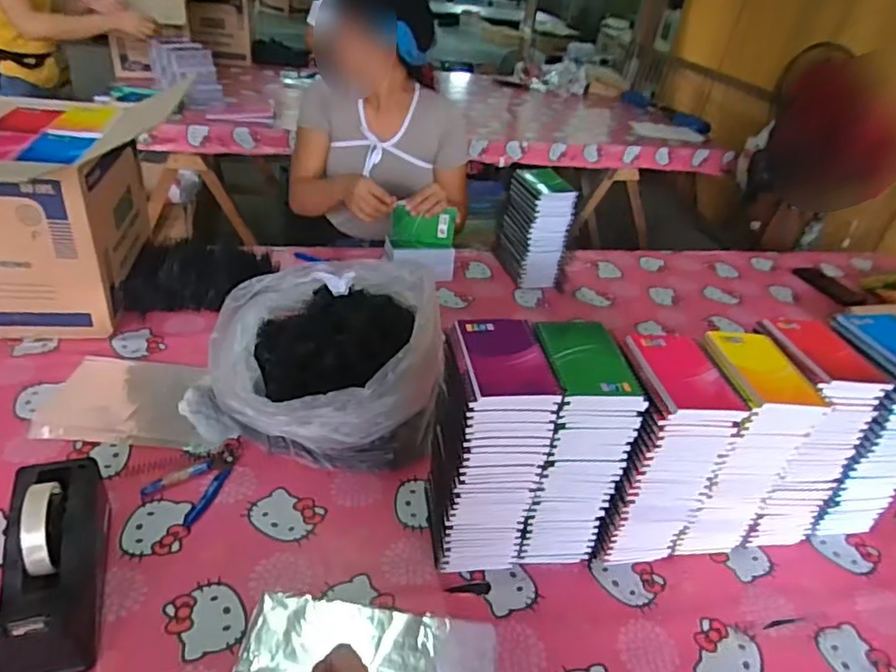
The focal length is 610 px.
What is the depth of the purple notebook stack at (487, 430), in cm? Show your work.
Opposite edges: (511, 319), (476, 571)
Physical size across the line of sight ≈ 28.5 cm
Apparent size = sqrt((511 - 476)^2 + (571 - 319)^2) = 254 px
Depth = focal length * physical size / apparent size = 610 * 28.5 / 254 = 68.4 cm
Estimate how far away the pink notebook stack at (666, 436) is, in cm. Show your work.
Opposite edges: (685, 335), (657, 560)
Physical size across the line of sight ≈ 26.5 cm
Apparent size = sqrt((685 - 657)^2 + (560 - 335)^2) = 227 px
Depth = focal length * physical size / apparent size = 610 * 26.5 / 227 = 71.2 cm
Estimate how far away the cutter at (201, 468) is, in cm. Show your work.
Opposite edges: (141, 499), (241, 445)
Physical size across the line of sight ≈ 14.5 cm
Apparent size = sqrt((241 - 141)^2 + (499 - 445)^2) = 114 px
Depth = focal length * physical size / apparent size = 610 * 14.5 / 114 = 77.6 cm
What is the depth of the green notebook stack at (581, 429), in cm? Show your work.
Opposite edges: (594, 322), (578, 562)
Physical size across the line of sight ≈ 28.3 cm
Apparent size = sqrt((594 - 578)^2 + (562 - 322)^2) = 241 px
Depth = focal length * physical size / apparent size = 610 * 28.3 / 241 = 71.6 cm
